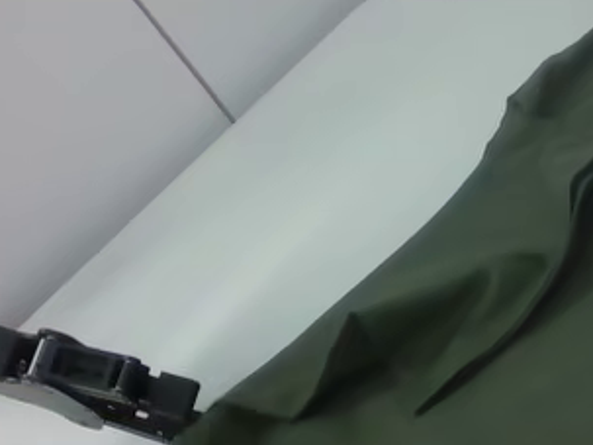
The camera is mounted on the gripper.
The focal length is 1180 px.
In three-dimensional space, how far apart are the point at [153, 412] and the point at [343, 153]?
Approx. 10.4 inches.

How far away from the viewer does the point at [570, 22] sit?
Approx. 27.8 inches.

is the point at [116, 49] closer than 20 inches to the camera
No.

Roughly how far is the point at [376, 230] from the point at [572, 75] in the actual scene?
Approx. 5.4 inches.

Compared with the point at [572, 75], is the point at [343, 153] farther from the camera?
Yes.

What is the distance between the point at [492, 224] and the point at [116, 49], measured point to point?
Approx. 16.9 inches.

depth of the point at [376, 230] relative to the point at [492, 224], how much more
Approx. 3.5 inches.

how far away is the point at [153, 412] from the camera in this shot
Approx. 22.3 inches.

